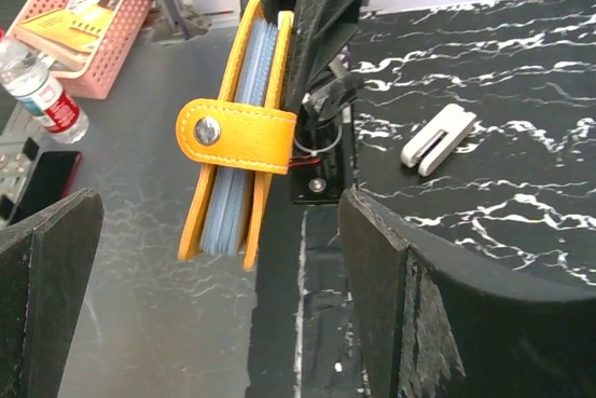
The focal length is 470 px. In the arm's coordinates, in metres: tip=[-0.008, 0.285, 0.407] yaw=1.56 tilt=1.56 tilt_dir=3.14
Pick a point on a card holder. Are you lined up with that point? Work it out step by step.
Card holder: pixel (233, 134)
Spot straight below the gripper: (241, 243)
Gap right in the picture ≈ 0.007 m
Gap up in the picture ≈ 0.021 m
Picture right, in the arm's axes = (cos(yaw), sin(yaw)) = (cos(1.56), sin(1.56)) = (0.011, 1.000)
Picture up, in the arm's axes = (-sin(yaw), cos(yaw)) = (-1.000, 0.011)
Move = gap right × picture right + gap up × picture up = 0.007 × (0.011, 1.000) + 0.021 × (-1.000, 0.011) = (-0.021, 0.007) m
Goal = tip + move = (-0.008, 0.285) + (-0.021, 0.007) = (-0.029, 0.292) m
Distance to move = √((-0.021)² + 0.007²) = 0.022 m
Lined up (within 0.02 m)? 0.022 ≥ 0.02, so no
